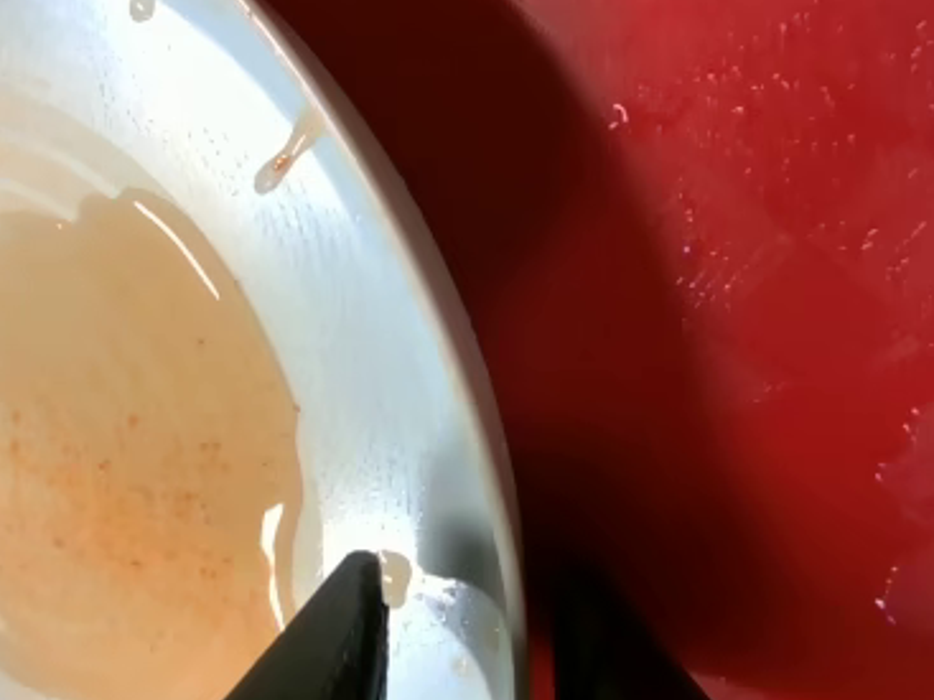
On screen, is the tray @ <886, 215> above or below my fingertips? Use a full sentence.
The tray @ <886, 215> appears above the fingertips in the image.

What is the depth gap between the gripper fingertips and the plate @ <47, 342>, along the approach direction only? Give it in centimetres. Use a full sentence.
Looking down the gripper's axis, the fingertips are behind the plate @ <47, 342> by 3.2 centimetres.

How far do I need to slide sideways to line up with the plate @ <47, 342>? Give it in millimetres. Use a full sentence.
Measured left/right from the fingertips, the plate @ <47, 342> sits 61 millimetres left.

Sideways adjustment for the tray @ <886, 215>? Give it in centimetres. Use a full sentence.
Measured sideways from the fingers, the position of the tray @ <886, 215> is 3.8 centimetres right.

